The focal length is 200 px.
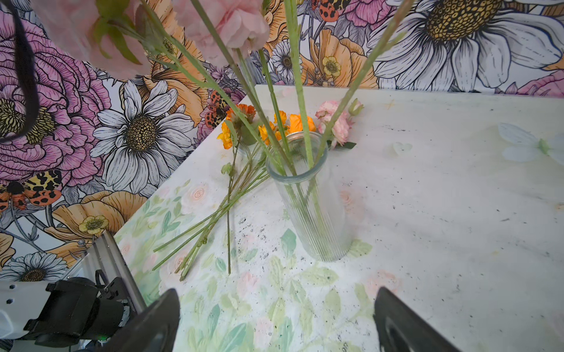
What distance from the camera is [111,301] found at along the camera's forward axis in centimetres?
36.4

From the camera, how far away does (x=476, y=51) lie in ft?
1.256

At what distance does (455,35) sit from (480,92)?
131 mm

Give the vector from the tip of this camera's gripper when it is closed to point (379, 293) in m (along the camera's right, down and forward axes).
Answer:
(0.048, -0.005, -0.004)

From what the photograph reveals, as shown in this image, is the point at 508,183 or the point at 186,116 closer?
the point at 508,183

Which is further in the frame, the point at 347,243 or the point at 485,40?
the point at 485,40

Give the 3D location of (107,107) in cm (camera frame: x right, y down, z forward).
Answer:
(-45.5, -20.0, 53.2)

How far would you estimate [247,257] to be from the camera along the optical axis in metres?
0.388

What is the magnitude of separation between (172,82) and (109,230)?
0.482 meters

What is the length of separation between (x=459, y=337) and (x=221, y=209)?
0.439 metres

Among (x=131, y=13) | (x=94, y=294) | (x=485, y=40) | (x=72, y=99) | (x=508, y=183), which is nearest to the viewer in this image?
(x=131, y=13)

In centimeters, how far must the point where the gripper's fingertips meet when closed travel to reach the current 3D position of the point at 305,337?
24.8

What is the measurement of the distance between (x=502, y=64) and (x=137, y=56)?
0.594 m

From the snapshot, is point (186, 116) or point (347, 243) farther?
point (186, 116)

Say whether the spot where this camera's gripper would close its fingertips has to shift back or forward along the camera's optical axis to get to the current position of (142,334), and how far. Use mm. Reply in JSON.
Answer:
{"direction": "back", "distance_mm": 26}

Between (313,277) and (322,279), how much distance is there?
0.049 ft

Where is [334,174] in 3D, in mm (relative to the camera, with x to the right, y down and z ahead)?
(123, -22, 419)

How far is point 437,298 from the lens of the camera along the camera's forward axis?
25.6 centimetres

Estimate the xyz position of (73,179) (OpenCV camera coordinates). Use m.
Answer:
(-0.542, -0.019, 0.526)

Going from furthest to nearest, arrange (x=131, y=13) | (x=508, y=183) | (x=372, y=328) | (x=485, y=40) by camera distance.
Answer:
1. (x=485, y=40)
2. (x=508, y=183)
3. (x=372, y=328)
4. (x=131, y=13)

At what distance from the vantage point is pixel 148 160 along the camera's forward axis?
64.4 centimetres

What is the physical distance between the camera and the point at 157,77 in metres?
0.592

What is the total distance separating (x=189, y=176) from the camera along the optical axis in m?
0.614

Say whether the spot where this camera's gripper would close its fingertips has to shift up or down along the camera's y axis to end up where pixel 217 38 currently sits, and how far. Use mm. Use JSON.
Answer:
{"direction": "up", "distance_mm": 156}

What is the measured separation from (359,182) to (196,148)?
0.606 meters

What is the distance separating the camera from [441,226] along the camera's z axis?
0.298 metres

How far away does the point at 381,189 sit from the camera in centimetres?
36.5
